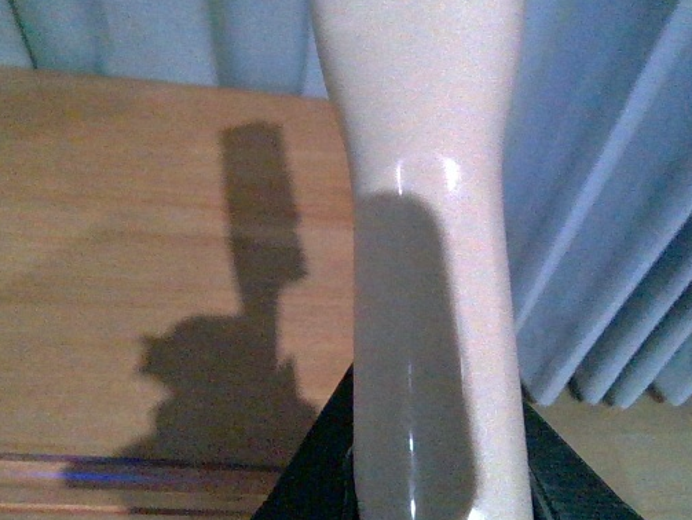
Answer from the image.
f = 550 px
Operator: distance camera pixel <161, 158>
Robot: 0.512 m
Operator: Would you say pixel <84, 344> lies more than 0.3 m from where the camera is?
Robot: Yes
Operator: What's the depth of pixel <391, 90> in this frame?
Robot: 0.081 m
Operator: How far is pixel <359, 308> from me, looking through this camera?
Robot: 0.077 m
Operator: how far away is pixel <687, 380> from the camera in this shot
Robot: 0.881 m
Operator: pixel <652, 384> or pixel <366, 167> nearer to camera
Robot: Pixel <366, 167>
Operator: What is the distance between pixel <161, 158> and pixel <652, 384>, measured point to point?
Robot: 0.896 m
